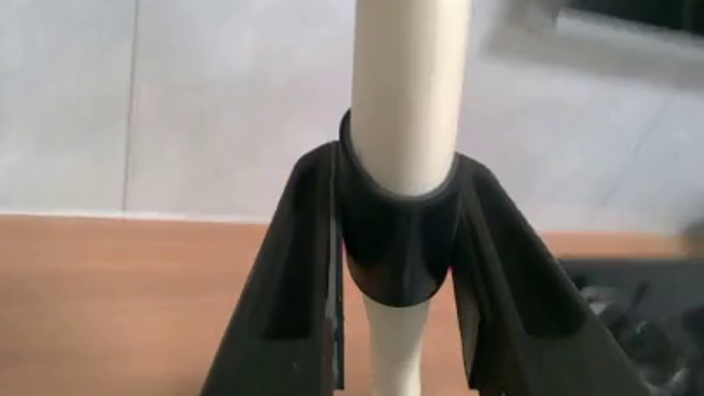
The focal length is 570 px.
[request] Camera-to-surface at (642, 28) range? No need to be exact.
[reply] 595 millimeters
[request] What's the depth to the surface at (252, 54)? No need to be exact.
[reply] 611 millimeters
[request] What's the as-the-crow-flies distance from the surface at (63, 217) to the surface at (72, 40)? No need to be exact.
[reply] 208 millimeters
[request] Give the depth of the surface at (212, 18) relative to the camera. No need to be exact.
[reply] 574 millimeters
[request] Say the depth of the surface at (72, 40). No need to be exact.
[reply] 552 millimeters
